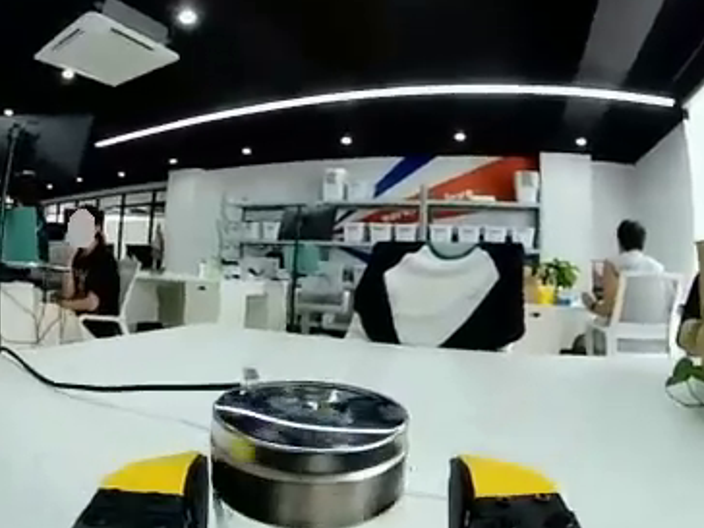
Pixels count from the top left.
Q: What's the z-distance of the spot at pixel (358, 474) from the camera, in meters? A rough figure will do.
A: Estimated at 0.08 meters.
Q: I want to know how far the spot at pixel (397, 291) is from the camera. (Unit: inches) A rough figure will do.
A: 42 inches.
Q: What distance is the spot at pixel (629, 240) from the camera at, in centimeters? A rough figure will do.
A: Depth: 209 centimeters.
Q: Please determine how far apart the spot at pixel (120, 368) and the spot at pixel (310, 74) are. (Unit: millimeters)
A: Somewhere around 4033 millimeters.
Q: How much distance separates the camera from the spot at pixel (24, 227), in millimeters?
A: That's 1316 millimeters.
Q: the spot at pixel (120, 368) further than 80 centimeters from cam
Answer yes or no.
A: no
